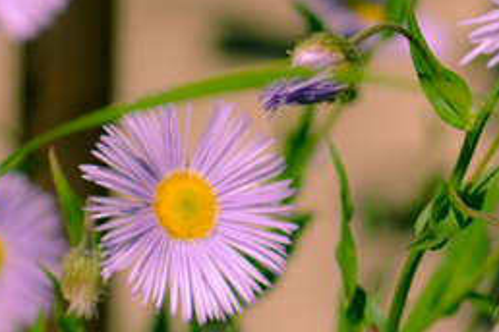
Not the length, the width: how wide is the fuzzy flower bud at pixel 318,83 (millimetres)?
10
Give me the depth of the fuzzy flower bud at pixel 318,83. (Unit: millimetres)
151
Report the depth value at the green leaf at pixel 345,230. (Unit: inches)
7
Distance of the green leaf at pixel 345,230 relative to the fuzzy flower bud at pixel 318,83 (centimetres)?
3
